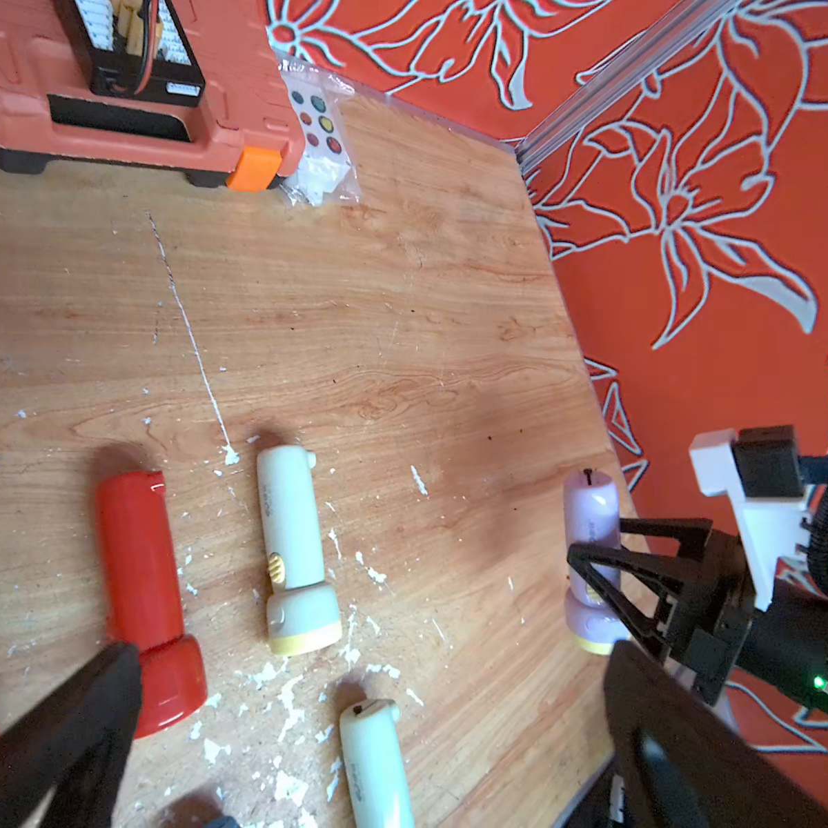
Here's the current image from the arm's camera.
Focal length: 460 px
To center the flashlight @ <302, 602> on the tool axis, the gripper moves 1.6 in to the left and 5.6 in down.
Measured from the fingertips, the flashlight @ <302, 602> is 7.9 in away.
